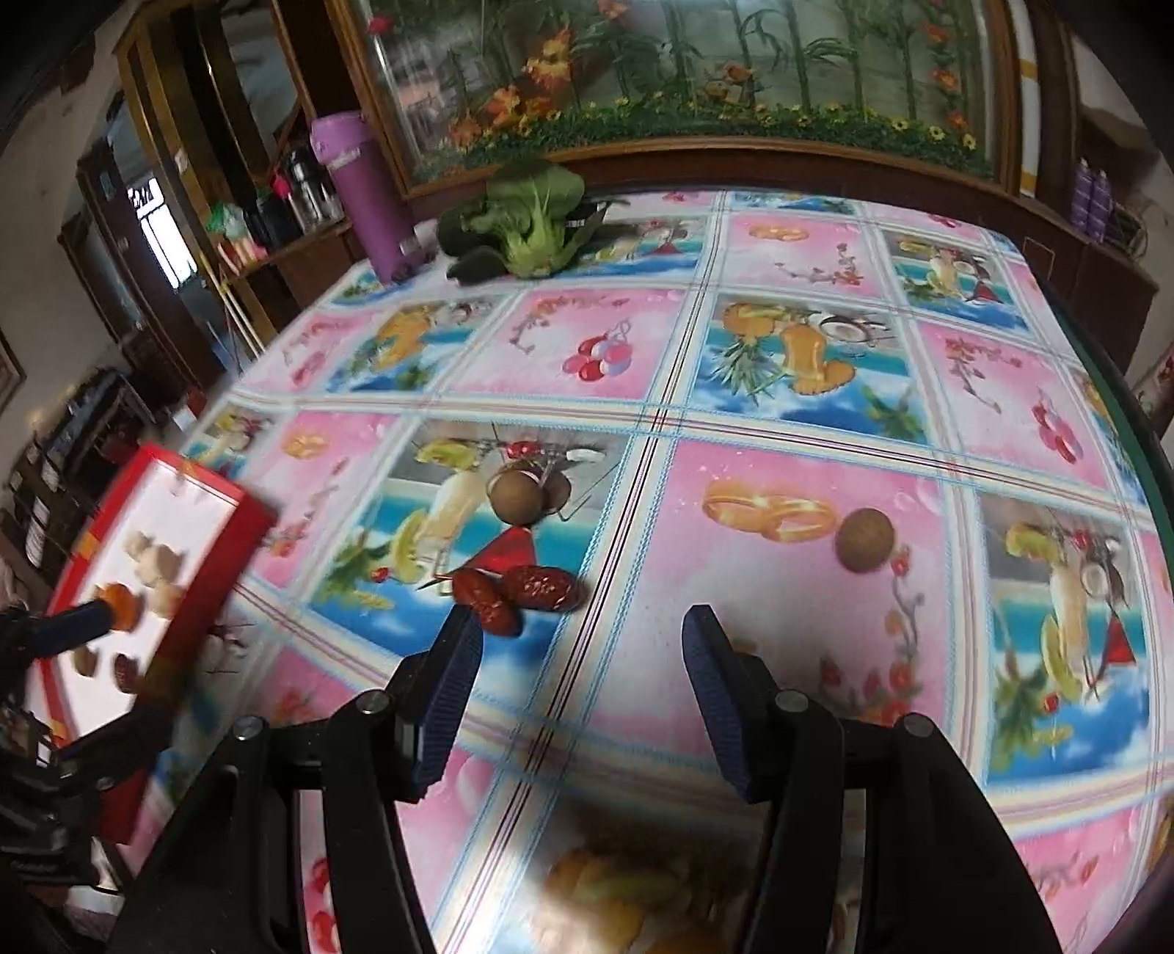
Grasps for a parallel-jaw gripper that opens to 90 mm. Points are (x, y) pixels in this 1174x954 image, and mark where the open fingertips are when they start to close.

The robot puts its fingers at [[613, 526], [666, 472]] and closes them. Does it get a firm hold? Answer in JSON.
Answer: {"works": false, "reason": "misses"}

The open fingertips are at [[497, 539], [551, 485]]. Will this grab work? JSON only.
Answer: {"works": true}

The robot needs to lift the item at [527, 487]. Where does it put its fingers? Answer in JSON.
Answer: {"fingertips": [[523, 558], [525, 466]]}

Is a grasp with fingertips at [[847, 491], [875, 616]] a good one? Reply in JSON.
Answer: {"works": true}

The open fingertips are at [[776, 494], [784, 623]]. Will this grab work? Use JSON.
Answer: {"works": false, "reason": "misses"}

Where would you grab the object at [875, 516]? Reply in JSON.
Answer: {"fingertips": [[812, 518], [908, 579]]}

